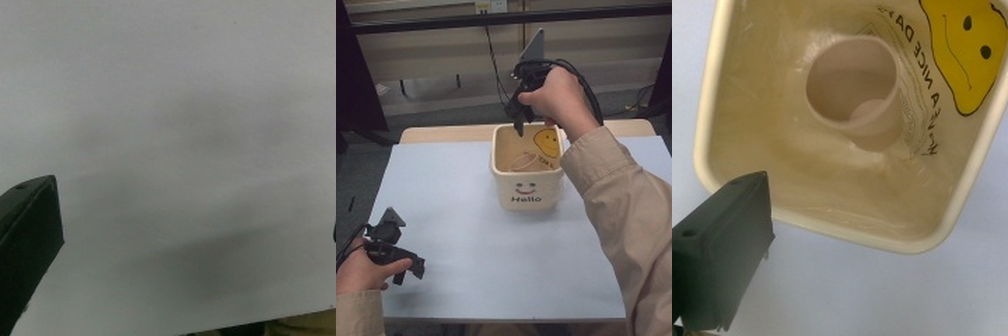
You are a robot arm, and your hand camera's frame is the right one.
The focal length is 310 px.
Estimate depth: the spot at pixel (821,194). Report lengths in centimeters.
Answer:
Around 22.8 centimeters
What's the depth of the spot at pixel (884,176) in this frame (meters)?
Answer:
Around 0.288 meters
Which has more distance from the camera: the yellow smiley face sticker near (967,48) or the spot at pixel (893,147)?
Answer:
The spot at pixel (893,147)
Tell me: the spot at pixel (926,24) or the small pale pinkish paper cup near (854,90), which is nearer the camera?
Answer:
The spot at pixel (926,24)
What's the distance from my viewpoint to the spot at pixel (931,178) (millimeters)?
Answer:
Around 214 millimeters
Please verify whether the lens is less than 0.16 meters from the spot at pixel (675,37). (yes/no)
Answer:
No
